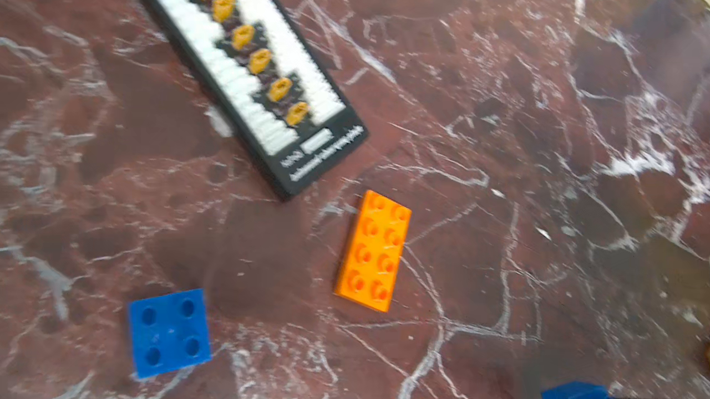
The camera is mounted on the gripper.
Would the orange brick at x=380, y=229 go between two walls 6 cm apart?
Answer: yes
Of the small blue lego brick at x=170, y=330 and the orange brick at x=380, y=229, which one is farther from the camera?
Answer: the orange brick
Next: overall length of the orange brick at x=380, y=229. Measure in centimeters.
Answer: 6.3 cm
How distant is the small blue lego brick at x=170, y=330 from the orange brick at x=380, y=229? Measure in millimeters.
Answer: 128 mm
